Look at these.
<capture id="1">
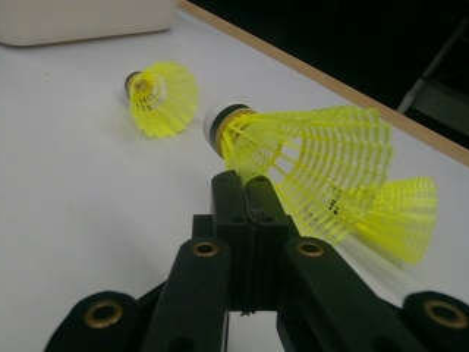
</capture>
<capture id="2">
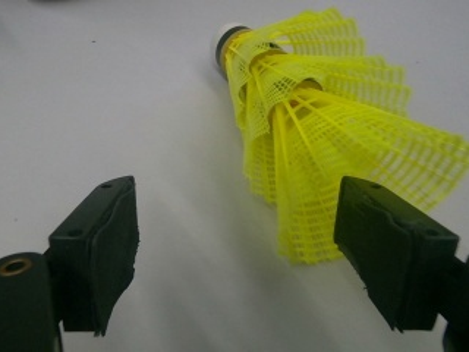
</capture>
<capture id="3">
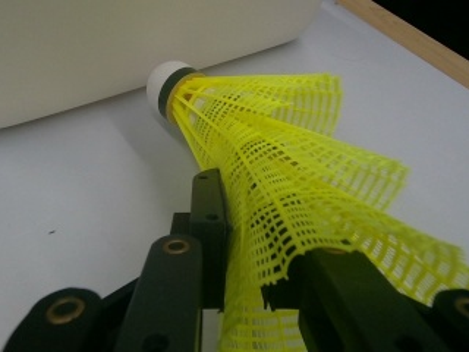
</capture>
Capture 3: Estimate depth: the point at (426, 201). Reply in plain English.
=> The depth is 0.180 meters.
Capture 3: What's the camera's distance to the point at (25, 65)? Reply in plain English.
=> I'd estimate 0.117 meters.
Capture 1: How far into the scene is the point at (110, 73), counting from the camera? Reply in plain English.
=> I'd say 0.335 meters.
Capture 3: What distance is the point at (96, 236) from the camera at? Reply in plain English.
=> That's 0.125 meters.
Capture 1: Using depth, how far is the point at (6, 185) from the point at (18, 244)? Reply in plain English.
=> Estimated: 0.050 meters.
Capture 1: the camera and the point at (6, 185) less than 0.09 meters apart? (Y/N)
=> N.
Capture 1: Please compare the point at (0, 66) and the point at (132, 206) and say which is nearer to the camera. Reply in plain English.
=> The nearer one is the point at (132, 206).
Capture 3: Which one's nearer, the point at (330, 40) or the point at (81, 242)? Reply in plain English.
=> The closer one is the point at (81, 242).
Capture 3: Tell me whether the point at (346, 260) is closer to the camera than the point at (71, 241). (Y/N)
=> Y.
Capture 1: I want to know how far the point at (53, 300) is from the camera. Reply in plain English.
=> Estimated at 0.160 meters.
